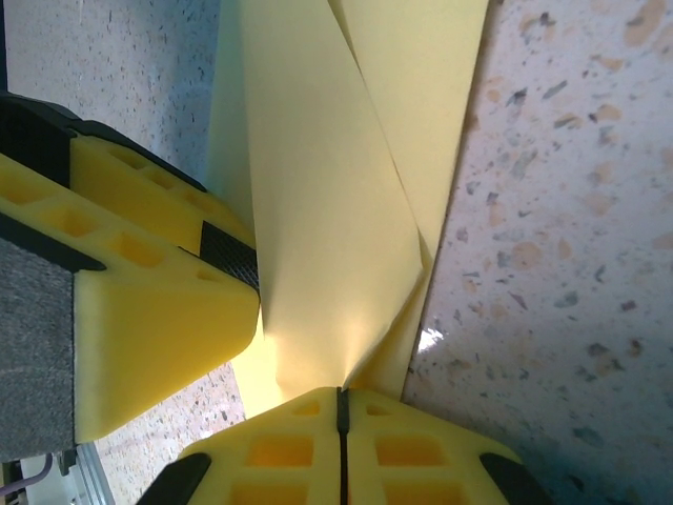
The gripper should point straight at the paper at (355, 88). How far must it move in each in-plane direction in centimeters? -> Right by 0.2 centimetres, up by 6.6 centimetres
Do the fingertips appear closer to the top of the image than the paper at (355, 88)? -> No
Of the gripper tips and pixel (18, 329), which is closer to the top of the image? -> Pixel (18, 329)
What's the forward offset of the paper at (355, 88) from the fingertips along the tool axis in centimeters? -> Roughly 2.5 centimetres
